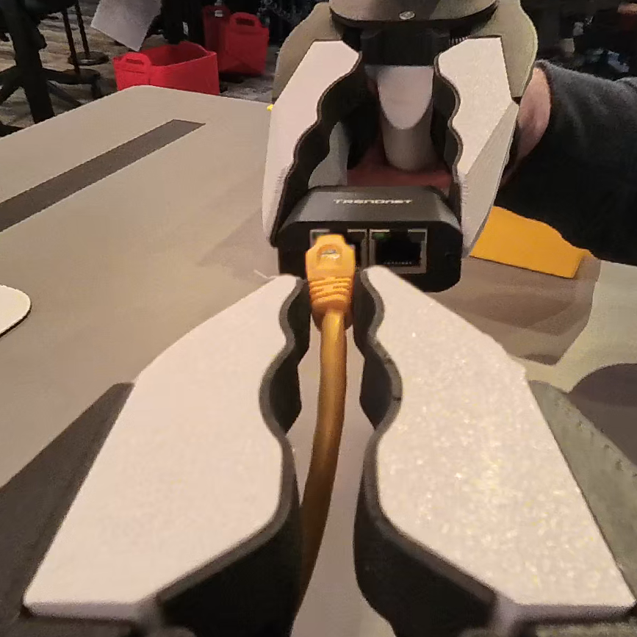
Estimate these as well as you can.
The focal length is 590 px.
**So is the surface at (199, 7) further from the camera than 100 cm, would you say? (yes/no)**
Yes.

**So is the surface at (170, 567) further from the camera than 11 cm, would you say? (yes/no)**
No.

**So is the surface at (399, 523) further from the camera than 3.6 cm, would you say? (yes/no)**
Yes.

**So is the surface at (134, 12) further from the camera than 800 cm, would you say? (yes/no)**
No.

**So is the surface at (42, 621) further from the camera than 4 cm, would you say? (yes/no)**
Yes.

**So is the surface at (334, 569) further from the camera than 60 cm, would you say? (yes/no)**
No.

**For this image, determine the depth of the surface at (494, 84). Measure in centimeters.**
21.7 cm.

